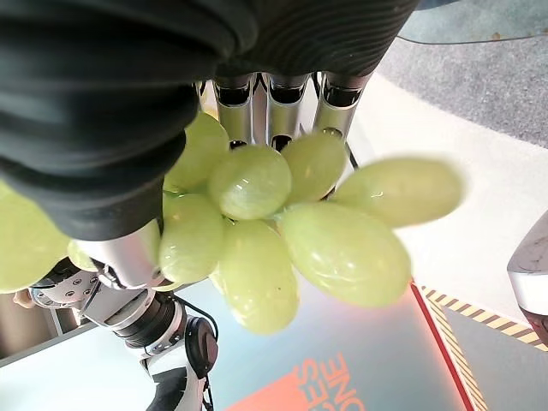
Q1. Would you say the spot at (539, 167) or the spot at (286, 384) is farther from the camera?
A1. The spot at (286, 384).

Q2. Which of the two, the spot at (222, 102) or the spot at (461, 294), is further from the camera?
A2. The spot at (461, 294).

Q3. What's the range from the camera to the spot at (221, 247)? (in centimeters) No need to be exact.
A3. ~10 centimetres.

Q4. Which one is less deep in the scene, the spot at (111, 296) or the spot at (357, 244)?
A4. The spot at (357, 244).

Q5. Please estimate how far the spot at (539, 167) lies from the spot at (357, 244). (in centimeters) No need to be exact.
A5. ~105 centimetres.

